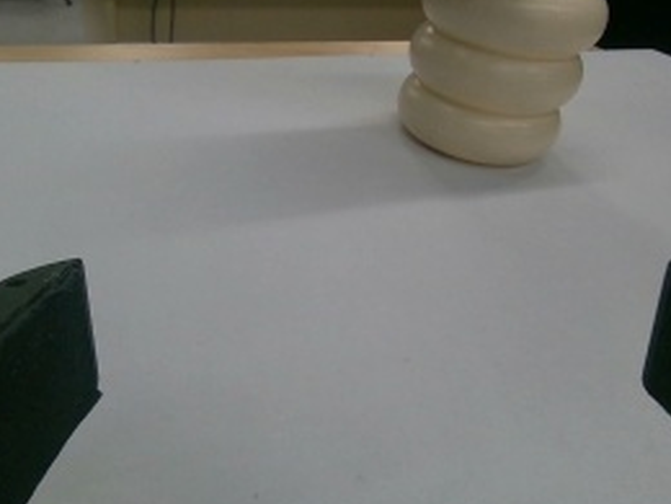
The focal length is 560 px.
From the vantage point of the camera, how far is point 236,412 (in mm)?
174

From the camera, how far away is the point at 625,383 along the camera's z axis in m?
0.215

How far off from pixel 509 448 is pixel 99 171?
0.735ft

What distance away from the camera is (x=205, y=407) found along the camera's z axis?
173 millimetres

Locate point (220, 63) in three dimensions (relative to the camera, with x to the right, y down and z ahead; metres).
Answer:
(-0.088, -0.144, 0.428)

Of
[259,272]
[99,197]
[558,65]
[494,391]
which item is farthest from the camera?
[558,65]

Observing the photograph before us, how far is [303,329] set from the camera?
0.687 ft

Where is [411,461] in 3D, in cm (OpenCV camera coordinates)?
(2.3, 6.4, 17.1)

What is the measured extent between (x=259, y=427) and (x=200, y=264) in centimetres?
8.4

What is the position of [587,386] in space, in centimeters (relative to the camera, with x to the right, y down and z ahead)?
(9.3, 5.0, 21.0)

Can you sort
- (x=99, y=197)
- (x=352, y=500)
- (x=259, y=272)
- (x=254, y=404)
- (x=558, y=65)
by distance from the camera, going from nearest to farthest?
(x=352, y=500), (x=254, y=404), (x=259, y=272), (x=99, y=197), (x=558, y=65)

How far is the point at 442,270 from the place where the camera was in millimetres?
255

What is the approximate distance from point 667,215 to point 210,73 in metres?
0.313

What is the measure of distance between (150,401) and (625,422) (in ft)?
0.532

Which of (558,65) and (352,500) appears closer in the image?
(352,500)

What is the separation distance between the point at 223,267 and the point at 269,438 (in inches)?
3.32

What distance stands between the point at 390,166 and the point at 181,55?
257 mm

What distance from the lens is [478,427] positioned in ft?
0.609

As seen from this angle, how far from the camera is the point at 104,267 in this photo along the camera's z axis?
21.9 cm

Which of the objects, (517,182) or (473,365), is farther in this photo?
(517,182)

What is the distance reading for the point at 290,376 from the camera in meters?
0.190

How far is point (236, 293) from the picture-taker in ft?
0.719
